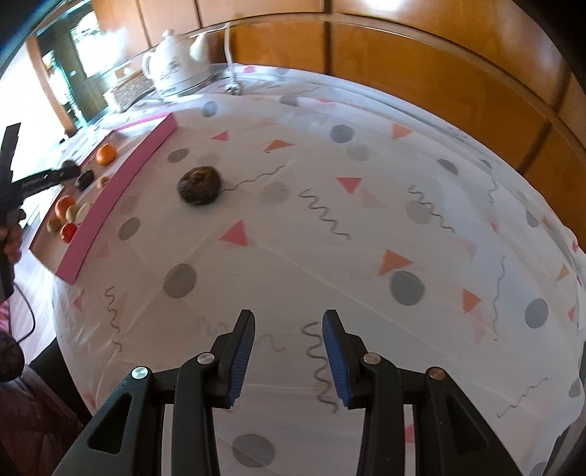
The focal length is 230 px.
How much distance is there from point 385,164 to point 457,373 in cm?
22.6

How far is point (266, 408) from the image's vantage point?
0.420 ft

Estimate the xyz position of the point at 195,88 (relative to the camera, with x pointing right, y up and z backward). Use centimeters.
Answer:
(-21.7, 39.2, -39.0)

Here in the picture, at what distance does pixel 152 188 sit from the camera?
23.2 centimetres

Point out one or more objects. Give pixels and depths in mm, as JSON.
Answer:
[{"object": "patterned cloth", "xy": [366, 234], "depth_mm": 190}]

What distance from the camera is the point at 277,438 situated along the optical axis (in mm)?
116

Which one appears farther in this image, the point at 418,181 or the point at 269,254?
the point at 418,181

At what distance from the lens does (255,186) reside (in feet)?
0.731

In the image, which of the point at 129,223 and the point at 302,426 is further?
the point at 129,223

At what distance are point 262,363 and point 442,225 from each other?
0.693 ft

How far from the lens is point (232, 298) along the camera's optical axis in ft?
0.552

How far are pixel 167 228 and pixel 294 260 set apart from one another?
13.0 centimetres

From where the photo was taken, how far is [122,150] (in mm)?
297

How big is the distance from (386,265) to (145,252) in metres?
0.223

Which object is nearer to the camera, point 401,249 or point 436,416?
point 436,416

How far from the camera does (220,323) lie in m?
0.159

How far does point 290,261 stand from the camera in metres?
0.181

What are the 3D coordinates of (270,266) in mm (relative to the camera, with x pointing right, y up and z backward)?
(-14, -9, -180)
